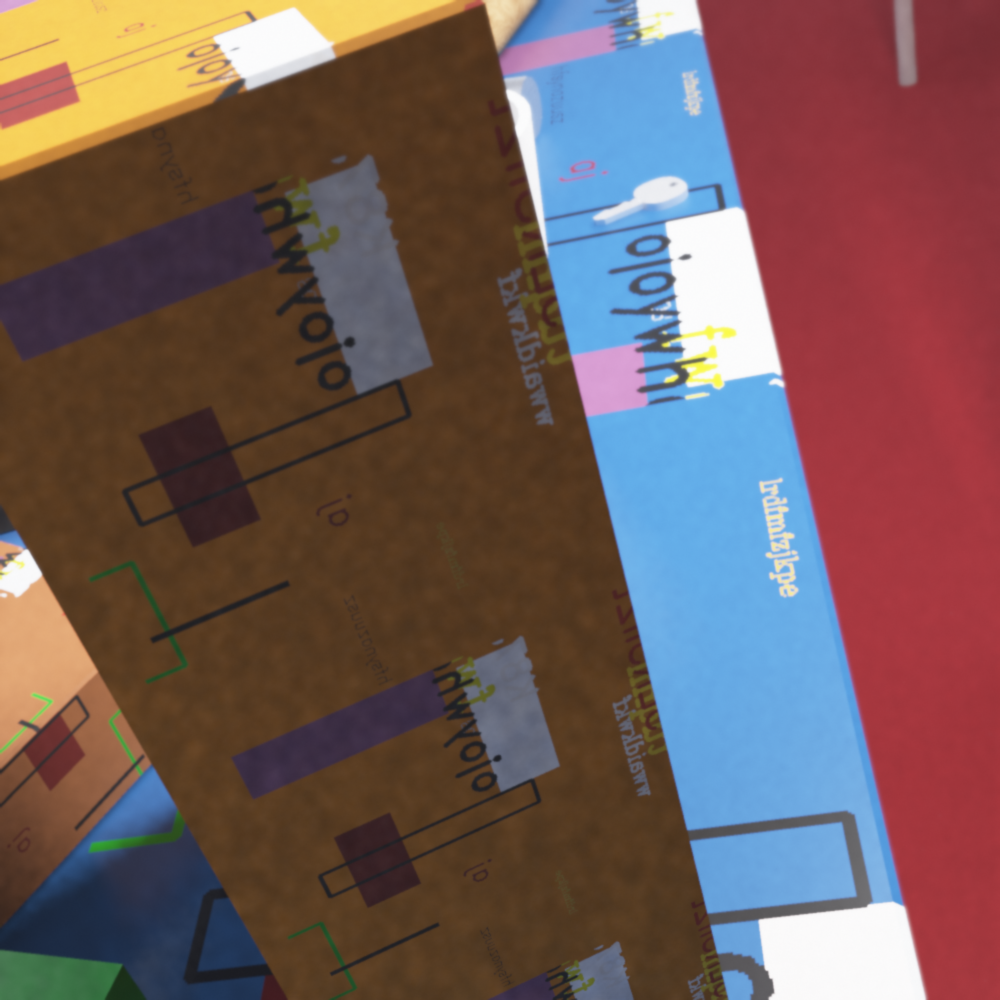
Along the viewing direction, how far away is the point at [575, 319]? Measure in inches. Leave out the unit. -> 19.3
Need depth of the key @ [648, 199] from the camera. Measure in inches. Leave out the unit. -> 21.3
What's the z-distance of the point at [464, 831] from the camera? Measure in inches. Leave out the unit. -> 6.6
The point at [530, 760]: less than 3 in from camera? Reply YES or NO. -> NO.
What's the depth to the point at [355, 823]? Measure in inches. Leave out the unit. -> 6.3
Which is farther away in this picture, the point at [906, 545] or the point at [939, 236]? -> point at [939, 236]
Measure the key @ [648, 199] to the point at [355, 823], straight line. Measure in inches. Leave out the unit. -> 16.5
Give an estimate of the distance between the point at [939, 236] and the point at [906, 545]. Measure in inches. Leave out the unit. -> 25.8
